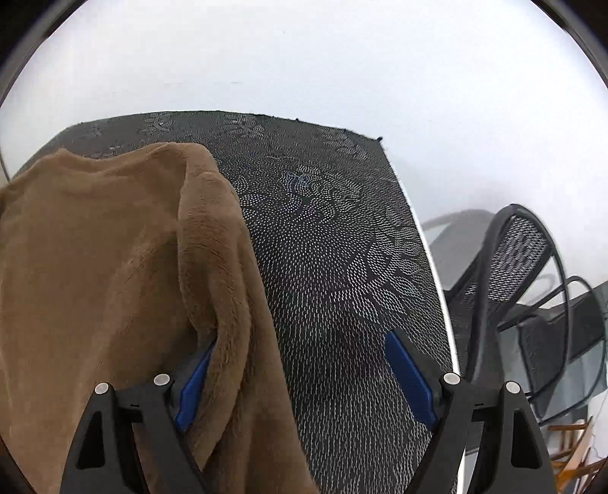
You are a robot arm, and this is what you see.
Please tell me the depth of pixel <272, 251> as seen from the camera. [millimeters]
Around 182 mm
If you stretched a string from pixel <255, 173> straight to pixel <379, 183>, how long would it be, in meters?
Around 0.157 m
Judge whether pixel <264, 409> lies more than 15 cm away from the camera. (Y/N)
N
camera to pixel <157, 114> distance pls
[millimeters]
Around 303 mm
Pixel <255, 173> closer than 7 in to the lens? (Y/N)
N
